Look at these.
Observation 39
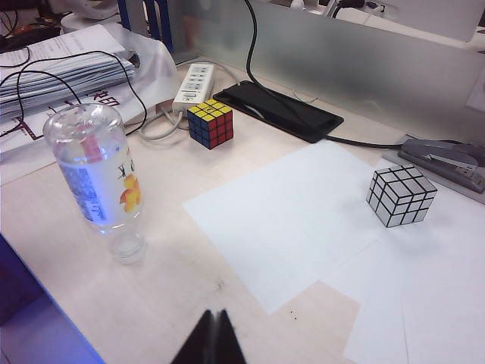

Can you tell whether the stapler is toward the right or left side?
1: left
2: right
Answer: 2: right
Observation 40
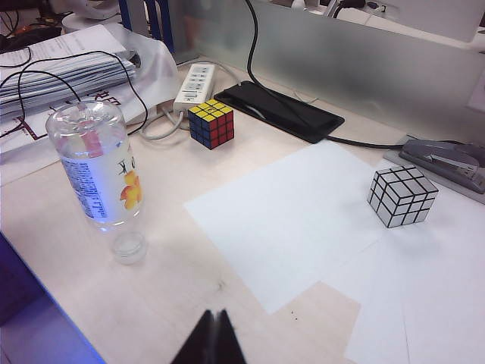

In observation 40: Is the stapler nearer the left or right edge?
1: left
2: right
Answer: 2: right
